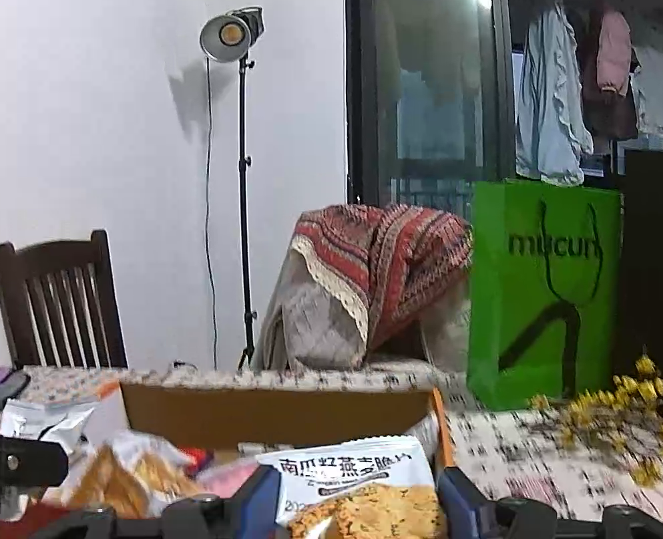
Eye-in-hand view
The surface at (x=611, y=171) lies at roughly 3331 mm from the camera.
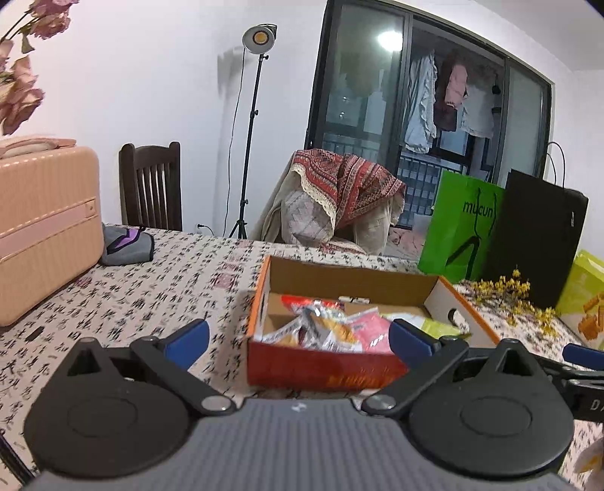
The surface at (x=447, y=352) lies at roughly 82 mm from the camera.
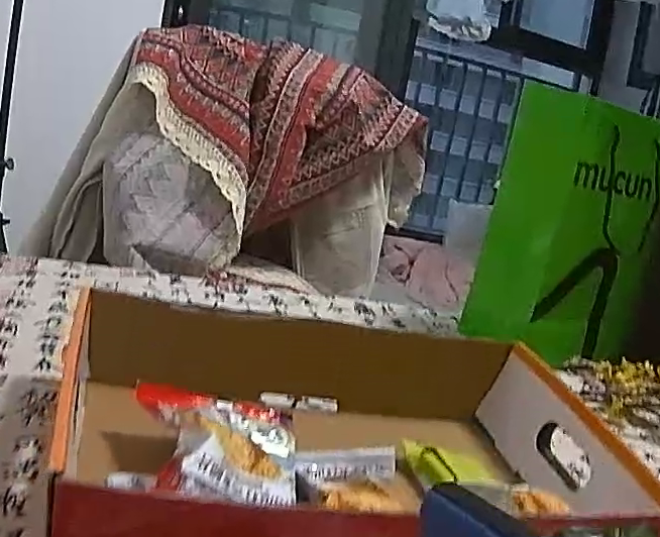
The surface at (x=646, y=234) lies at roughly 740 mm from the camera.
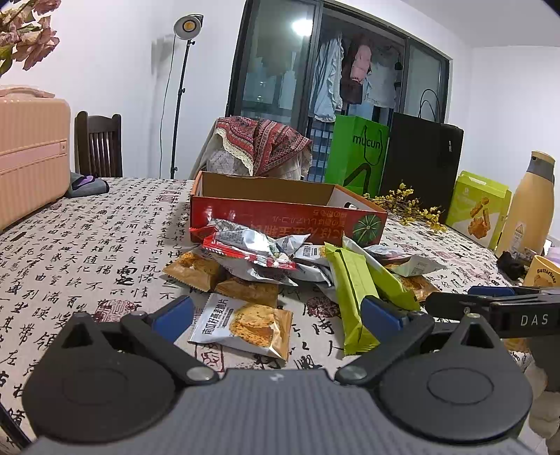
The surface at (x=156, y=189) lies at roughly 636 mm from the camera.
